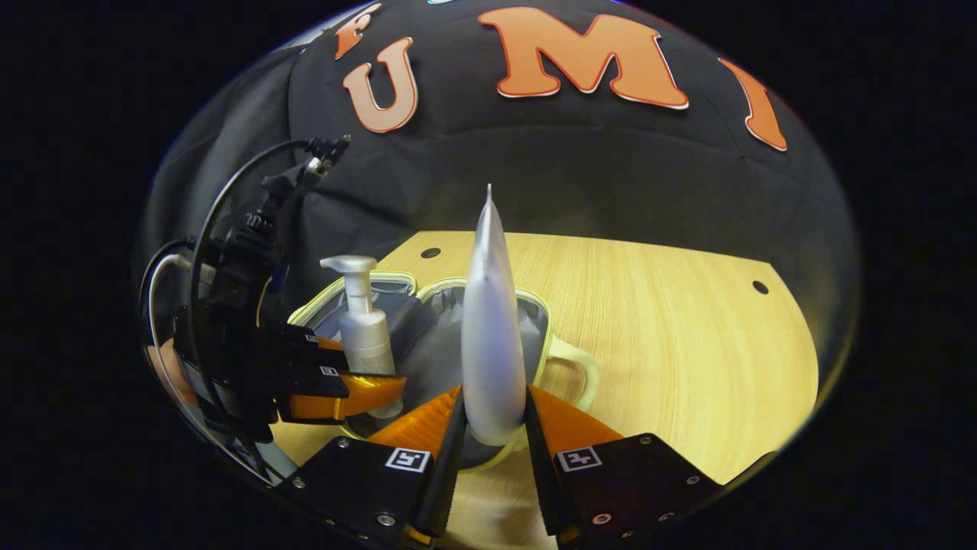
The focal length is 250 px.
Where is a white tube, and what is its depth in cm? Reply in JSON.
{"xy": [493, 367], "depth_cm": 10.6}
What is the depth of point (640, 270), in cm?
45.5
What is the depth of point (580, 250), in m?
0.544
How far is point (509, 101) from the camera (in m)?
0.353
